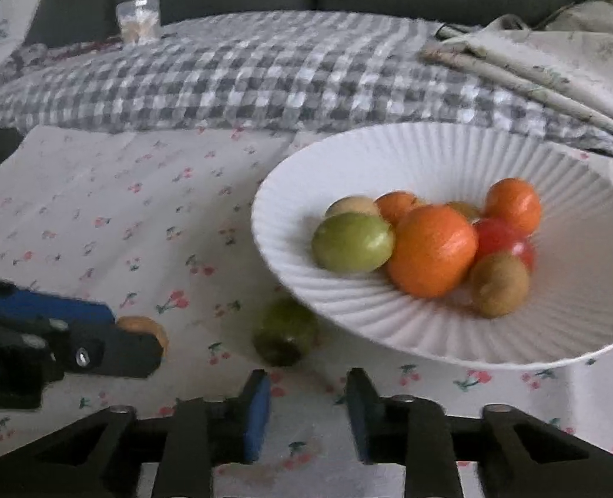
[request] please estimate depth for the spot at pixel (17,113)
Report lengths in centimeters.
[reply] 53.2 centimeters.
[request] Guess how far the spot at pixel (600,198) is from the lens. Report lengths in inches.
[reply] 8.7 inches.
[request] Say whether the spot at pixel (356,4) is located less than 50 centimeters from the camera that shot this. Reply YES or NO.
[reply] NO.
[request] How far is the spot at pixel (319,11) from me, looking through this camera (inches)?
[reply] 31.1 inches.
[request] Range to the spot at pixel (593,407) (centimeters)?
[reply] 15.0 centimeters.
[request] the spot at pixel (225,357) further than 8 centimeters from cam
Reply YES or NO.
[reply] YES.
